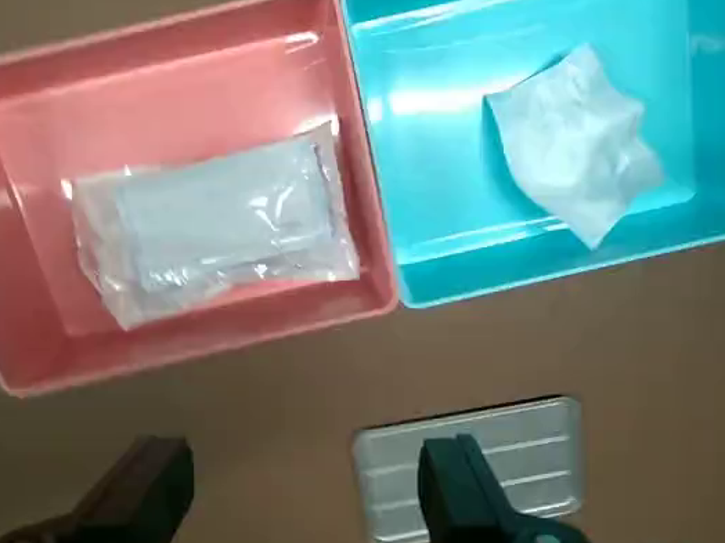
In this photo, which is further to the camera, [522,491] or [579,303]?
[522,491]

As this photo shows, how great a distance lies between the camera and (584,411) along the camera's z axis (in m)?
0.573

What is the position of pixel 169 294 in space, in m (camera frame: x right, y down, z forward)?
(-0.175, 0.021, 0.478)

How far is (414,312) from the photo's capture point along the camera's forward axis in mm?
532

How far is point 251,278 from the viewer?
477 mm

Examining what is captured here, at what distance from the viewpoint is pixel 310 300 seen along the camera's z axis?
47.2 centimetres

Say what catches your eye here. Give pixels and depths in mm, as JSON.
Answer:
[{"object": "used mask", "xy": [574, 143], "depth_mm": 483}, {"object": "wrapped mask", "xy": [213, 228], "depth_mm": 459}, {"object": "pink box", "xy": [194, 344], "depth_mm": 429}, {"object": "blue box", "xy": [531, 259], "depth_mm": 473}]

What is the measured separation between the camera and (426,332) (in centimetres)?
53.8

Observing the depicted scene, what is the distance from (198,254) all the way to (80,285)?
0.133 metres

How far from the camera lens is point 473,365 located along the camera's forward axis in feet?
1.804

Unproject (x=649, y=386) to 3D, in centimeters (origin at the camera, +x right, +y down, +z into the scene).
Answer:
(30.3, 12.2, 57.2)

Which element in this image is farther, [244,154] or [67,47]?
[244,154]

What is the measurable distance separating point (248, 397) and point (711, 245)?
0.488 metres

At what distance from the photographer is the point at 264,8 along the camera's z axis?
1.262ft

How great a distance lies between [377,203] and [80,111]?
0.920ft

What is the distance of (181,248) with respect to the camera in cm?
46.0

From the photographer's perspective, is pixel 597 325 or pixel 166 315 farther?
pixel 597 325

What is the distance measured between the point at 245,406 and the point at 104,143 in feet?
0.937
